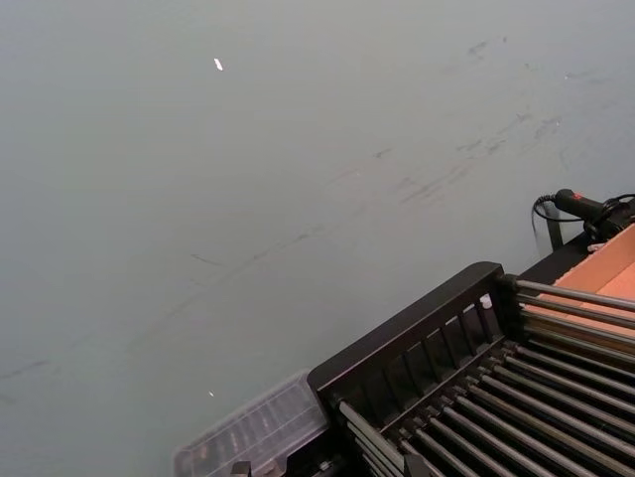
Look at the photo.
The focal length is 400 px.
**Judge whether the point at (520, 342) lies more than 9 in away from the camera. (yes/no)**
Yes

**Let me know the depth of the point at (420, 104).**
Approx. 0.476 m

